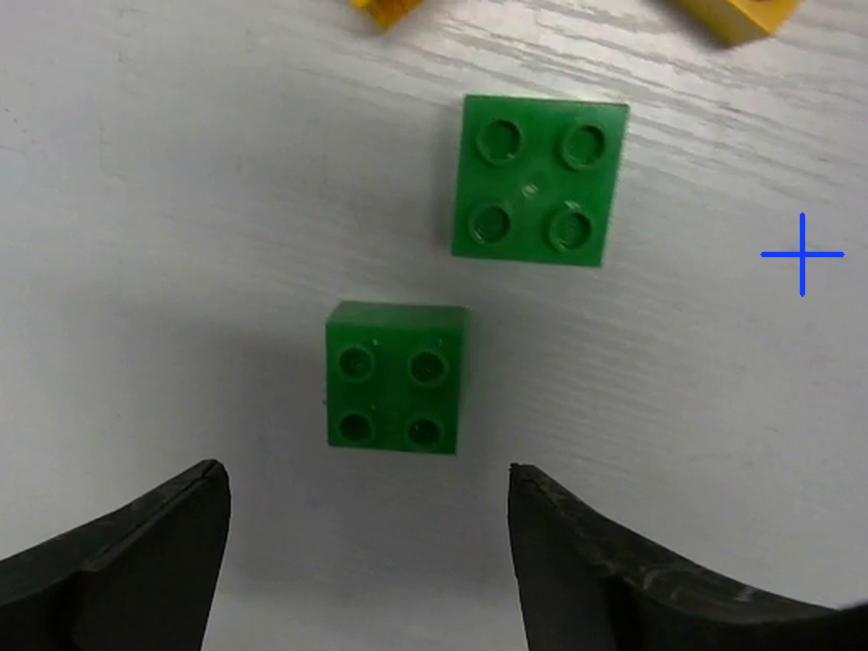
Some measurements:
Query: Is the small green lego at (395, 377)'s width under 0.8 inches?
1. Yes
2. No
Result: 2.
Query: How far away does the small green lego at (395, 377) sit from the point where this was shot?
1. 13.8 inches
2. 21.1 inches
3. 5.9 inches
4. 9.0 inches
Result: 3.
